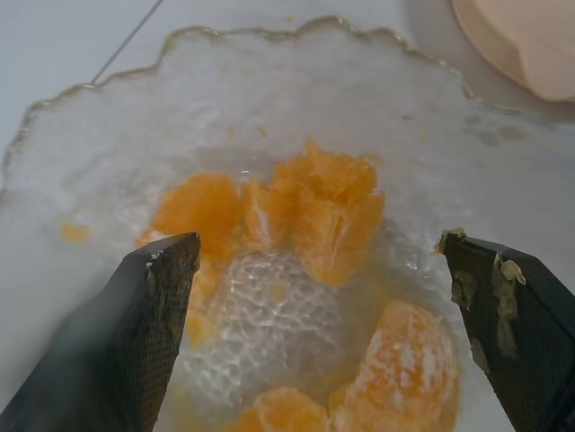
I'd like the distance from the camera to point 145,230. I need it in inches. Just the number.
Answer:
5.6
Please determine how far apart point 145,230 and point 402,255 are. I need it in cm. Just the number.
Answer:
10.3
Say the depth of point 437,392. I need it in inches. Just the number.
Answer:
4.2
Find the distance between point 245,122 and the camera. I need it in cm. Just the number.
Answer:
15.8
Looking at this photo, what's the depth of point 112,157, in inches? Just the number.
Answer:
6.1
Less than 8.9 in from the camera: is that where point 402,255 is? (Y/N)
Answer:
Y.
